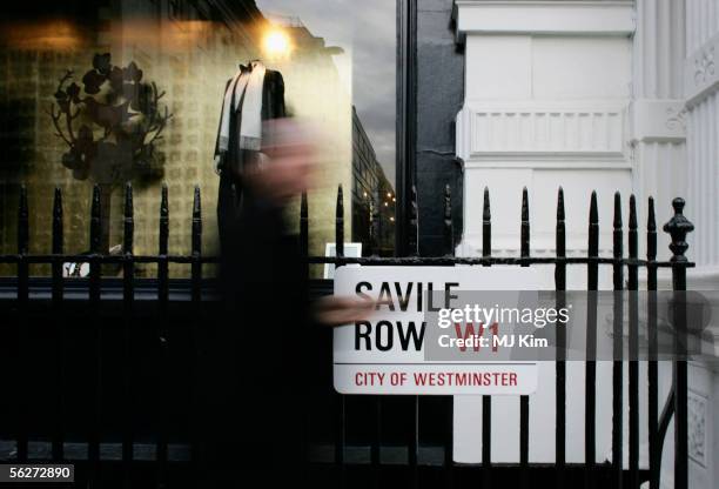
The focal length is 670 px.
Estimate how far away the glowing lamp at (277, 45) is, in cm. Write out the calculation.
Edge pixels: (262, 43), (291, 43)
True size ~ 23.1 cm
Size in the image = 291 - 262 = 29 px
Distance = focal length * true size / size in the image = 670 * 23.1 / 29 = 533.7 cm
